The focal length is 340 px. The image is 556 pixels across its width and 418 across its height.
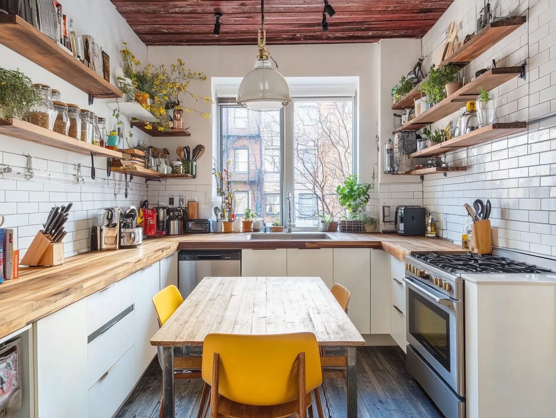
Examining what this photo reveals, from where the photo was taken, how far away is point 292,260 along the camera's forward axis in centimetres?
313

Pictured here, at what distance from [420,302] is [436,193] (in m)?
1.45

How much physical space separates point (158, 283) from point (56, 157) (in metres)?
1.15

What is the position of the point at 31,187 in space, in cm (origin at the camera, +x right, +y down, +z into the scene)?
(-139, -12, 193)

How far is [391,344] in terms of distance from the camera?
127 inches

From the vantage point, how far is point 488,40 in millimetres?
2309

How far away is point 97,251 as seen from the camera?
2.51 m

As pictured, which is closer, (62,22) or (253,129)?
(62,22)

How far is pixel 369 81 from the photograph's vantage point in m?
3.82

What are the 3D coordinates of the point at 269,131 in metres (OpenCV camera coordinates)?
(-0.11, -0.94, 4.15)

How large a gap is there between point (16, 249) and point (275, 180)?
2.80m

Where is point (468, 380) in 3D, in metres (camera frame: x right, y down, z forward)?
(0.97, 0.87, 1.75)

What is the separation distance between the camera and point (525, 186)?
2074mm

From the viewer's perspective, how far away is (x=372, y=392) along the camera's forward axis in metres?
2.35

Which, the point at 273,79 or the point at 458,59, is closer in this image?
the point at 273,79

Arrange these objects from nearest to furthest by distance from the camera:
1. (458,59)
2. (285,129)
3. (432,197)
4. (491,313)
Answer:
(491,313) < (458,59) < (432,197) < (285,129)

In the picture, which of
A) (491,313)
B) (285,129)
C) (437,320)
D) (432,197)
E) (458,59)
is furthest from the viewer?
(285,129)

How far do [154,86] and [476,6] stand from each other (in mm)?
2794

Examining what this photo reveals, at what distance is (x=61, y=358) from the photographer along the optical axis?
1408 mm

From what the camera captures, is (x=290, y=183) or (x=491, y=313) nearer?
(x=491, y=313)

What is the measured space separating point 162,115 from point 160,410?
8.41ft

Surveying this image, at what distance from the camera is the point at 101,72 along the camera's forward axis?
8.45 ft

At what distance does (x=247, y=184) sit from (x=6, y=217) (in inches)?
104
